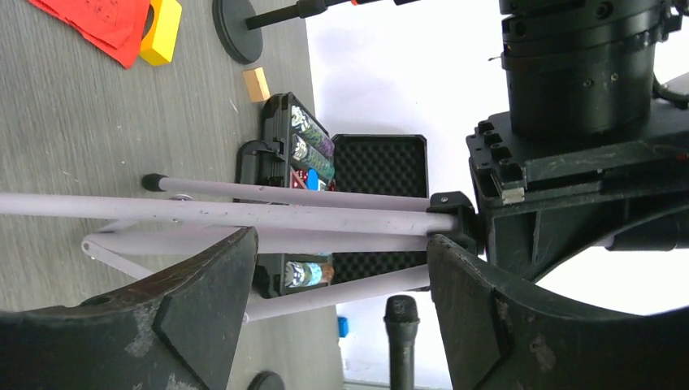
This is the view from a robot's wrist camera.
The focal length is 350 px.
Input: Suppose the robot spins its wrist half a turn around the camera's viewing axis. Would the yellow block at (156, 52) then appear left or right of the microphone?
Output: right
Input: Which way should the camera turn, left or right, for the yellow block at (156, 52) to leave the frame before whatever is at the centre of the current view does?
Output: right
